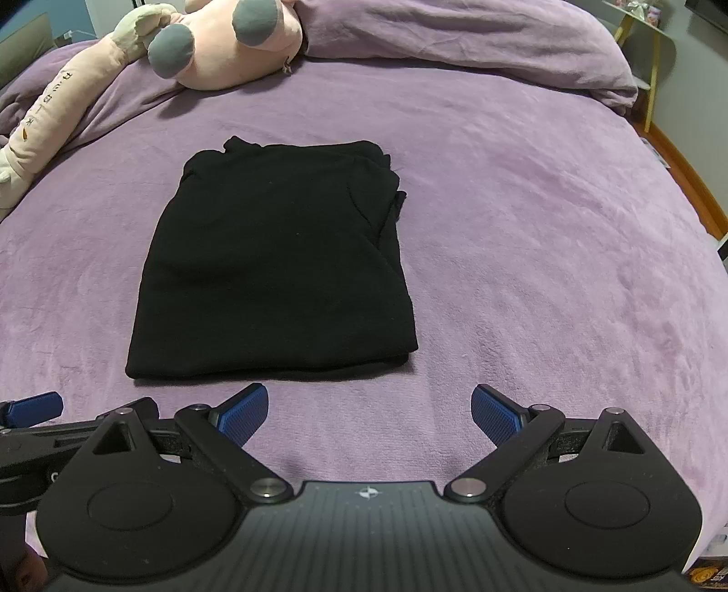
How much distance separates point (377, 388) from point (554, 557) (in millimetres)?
186

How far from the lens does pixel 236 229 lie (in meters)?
0.295

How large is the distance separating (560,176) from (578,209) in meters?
0.055

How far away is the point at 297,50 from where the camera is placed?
1.606 feet

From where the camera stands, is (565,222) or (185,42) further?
(185,42)

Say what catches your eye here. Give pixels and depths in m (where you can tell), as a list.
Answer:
- small side table (645, 27)
- pink plush toy (218, 49): 0.432 m
- bunched purple duvet (478, 41): 0.435 m

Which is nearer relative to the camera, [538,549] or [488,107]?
[538,549]

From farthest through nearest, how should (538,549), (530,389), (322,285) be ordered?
(322,285)
(530,389)
(538,549)

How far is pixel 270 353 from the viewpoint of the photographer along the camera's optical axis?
0.766 feet

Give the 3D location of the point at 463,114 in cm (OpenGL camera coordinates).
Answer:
(12.7, 26.1, -39.5)

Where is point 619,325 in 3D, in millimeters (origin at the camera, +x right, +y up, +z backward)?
(209, -15, -228)

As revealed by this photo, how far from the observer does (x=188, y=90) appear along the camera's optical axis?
20.75 inches

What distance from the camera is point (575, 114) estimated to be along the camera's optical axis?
1.358 ft

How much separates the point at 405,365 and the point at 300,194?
194 mm

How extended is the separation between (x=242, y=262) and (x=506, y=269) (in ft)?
0.726

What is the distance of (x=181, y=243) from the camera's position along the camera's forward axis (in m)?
0.291

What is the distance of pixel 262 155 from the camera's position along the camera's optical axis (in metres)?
0.353

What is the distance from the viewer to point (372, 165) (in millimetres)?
329
